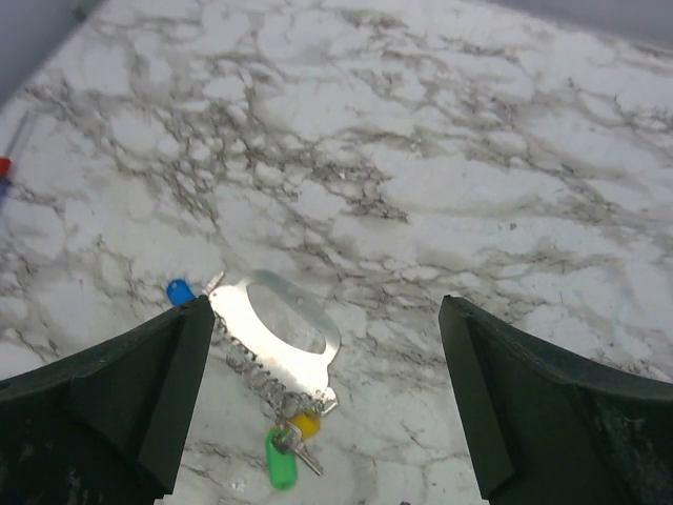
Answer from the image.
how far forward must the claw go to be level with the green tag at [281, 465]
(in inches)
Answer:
approximately 0.3 inches
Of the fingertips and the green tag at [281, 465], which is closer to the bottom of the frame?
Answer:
the green tag at [281, 465]
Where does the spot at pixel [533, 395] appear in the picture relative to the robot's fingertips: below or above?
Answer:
below
